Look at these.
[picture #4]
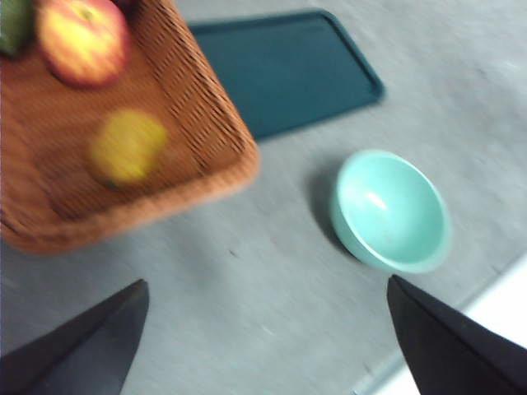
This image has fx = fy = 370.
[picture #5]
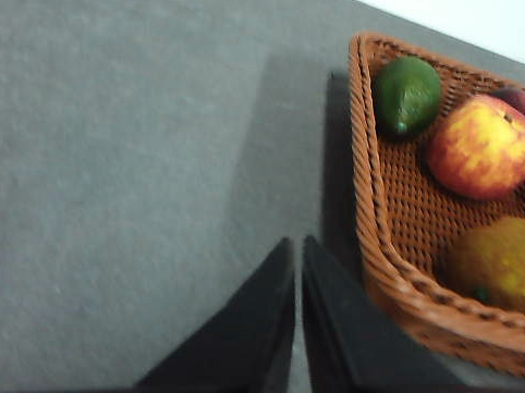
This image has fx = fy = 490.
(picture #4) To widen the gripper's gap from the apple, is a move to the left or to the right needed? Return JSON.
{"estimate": "right"}
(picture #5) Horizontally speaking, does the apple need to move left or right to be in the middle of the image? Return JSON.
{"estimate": "left"}
